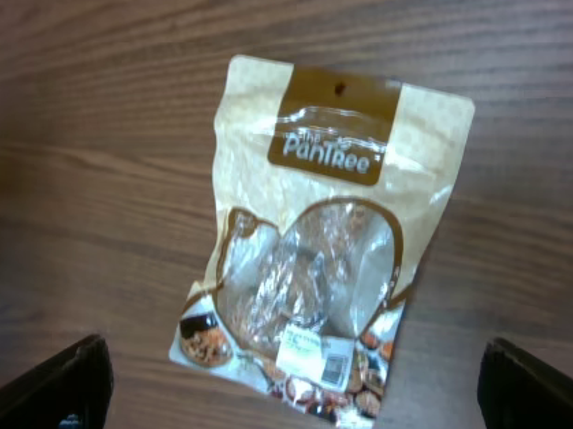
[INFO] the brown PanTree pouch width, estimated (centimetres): 13.9
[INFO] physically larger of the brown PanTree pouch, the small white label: brown PanTree pouch
